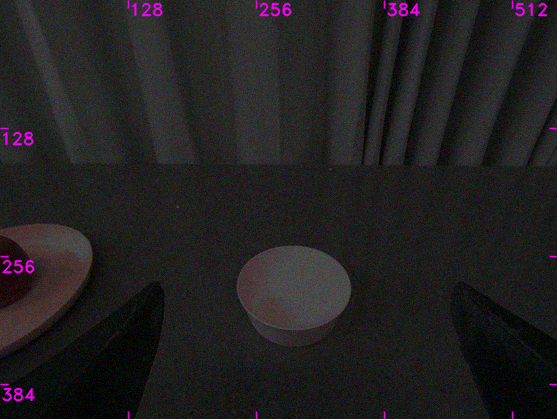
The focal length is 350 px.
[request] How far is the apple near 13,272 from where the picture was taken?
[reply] approximately 38.6 centimeters
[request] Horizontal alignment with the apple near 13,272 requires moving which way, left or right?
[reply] left
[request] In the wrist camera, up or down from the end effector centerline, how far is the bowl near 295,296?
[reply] down: 22.2 centimeters
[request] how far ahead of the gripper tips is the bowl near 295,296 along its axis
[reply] approximately 23.3 centimeters
